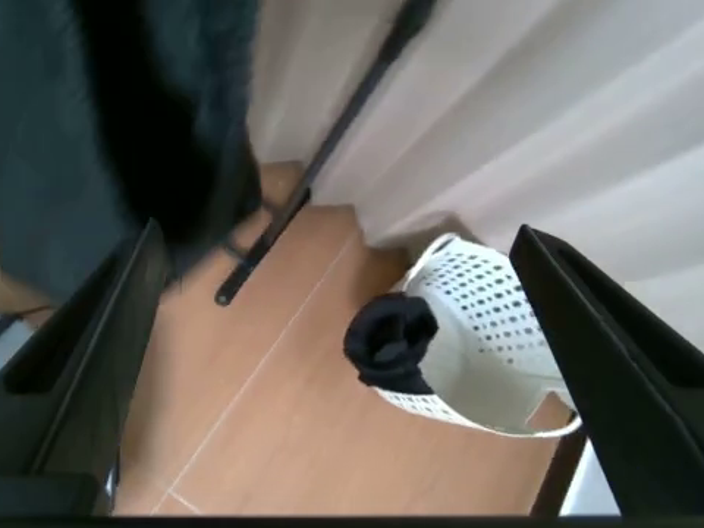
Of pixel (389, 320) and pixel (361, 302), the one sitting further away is pixel (361, 302).
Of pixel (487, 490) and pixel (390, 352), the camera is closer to pixel (390, 352).
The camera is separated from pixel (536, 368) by 115.1 cm.
